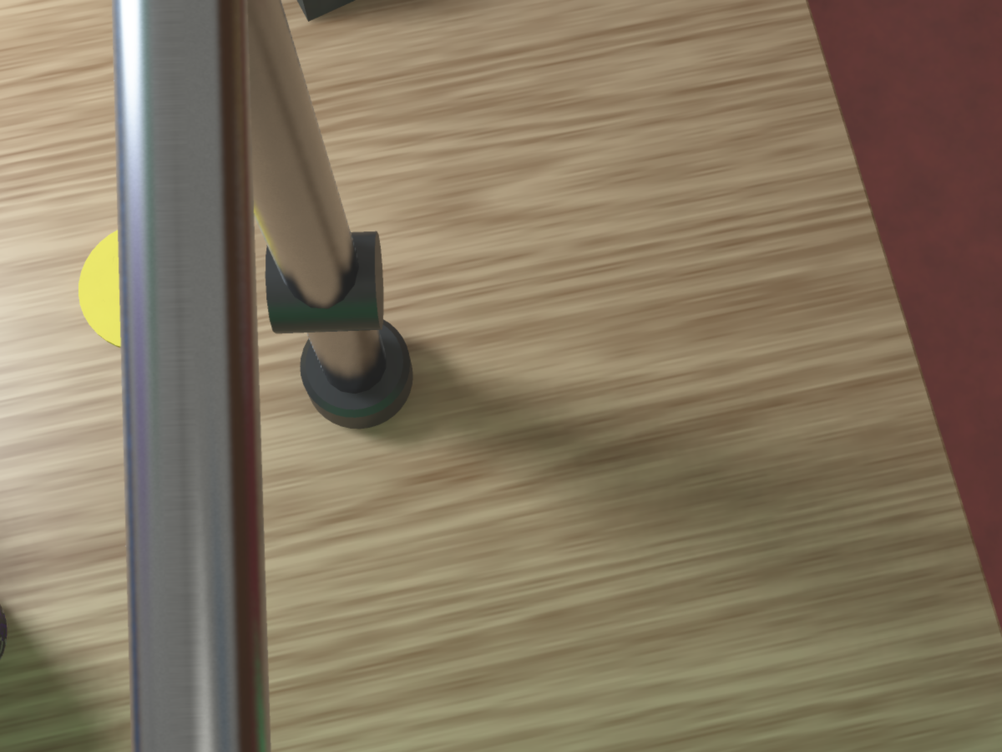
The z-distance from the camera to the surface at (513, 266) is 100.5 cm.
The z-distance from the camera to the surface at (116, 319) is 99.3 cm.
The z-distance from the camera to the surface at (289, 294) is 78.9 cm.
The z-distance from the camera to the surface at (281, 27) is 53.9 cm.
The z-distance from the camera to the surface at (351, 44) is 105.5 cm.
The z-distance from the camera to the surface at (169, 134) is 43.6 cm.
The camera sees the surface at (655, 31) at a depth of 105.5 cm.
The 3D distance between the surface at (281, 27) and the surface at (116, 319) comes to 49.4 cm.
